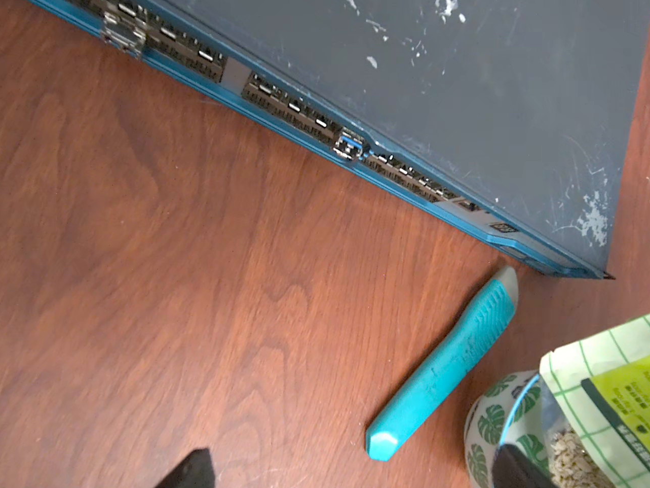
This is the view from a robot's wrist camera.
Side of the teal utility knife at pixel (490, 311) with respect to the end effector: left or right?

Right, no doubt.

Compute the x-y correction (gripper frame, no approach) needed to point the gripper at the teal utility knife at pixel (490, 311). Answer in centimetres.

It's 9.4cm right and 4.7cm down in the gripper's frame.

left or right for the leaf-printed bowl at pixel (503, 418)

Right, that's it.

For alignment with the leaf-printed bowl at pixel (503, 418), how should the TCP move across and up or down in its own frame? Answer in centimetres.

The sideways and vertical offset from the gripper's axis to the leaf-printed bowl at pixel (503, 418) is 8.7cm right and 7.8cm down.

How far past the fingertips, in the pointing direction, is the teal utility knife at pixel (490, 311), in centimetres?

The teal utility knife at pixel (490, 311): 13.7cm.

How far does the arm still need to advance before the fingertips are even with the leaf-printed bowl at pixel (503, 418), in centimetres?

Around 7.9cm to go.

